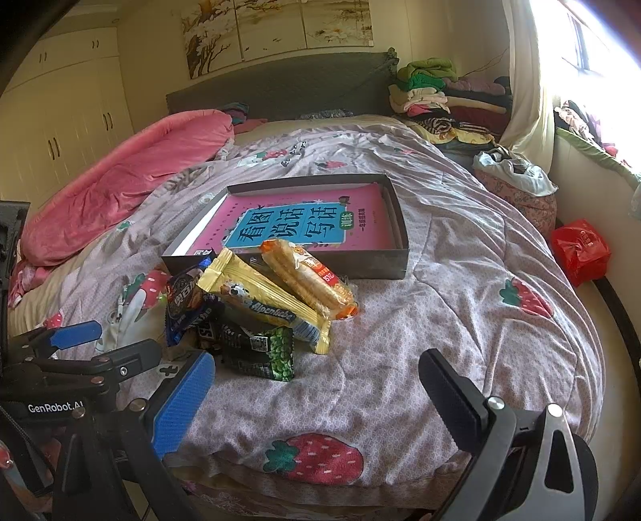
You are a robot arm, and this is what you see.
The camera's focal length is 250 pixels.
[request] Work out how far the spot at pixel 357,257 is from the shallow dark box seen at 372,264.
[reply] 0.017 m.
[request] Work out how far the pink book seen at 292,228 is from the dark green wrapper seen at 262,352.
[reply] 0.202 m.
[request] Work out how far the long yellow bar seen at 264,300 is from the blue cookie packet seen at 186,304.
[reply] 0.075 m.
[request] Work out how far the spot at pixel 471,133 is from the spot at pixel 285,432.
[reply] 1.832 m.
[request] Work out how far the spot at pixel 196,345 is from the spot at pixel 410,424.
[reply] 0.198 m.
